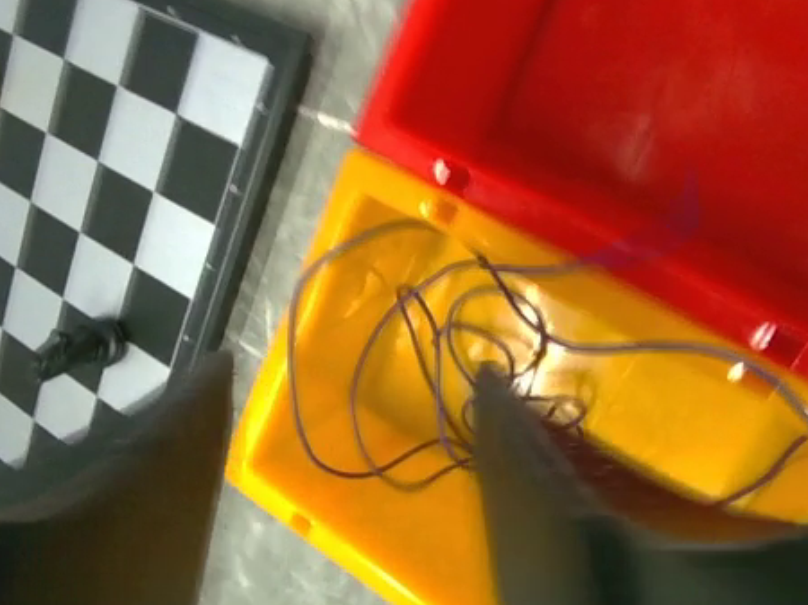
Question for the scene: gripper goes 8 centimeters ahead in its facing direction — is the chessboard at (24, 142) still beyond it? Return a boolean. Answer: true
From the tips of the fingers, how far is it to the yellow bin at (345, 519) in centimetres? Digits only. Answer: 9.6
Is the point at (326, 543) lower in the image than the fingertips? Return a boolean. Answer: true
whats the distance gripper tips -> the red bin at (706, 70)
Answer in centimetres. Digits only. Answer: 16.3
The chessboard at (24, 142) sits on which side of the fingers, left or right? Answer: left
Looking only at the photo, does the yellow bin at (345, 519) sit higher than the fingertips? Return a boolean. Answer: false
